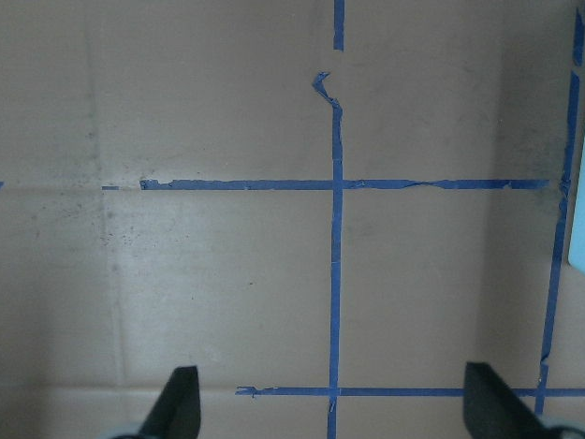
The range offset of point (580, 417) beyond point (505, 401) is 38.3 centimeters.
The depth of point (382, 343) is 49.1 centimeters.
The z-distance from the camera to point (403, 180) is 45.4 centimeters.
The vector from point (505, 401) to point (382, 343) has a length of 38.6 centimeters.
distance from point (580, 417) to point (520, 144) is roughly 33.2 centimeters
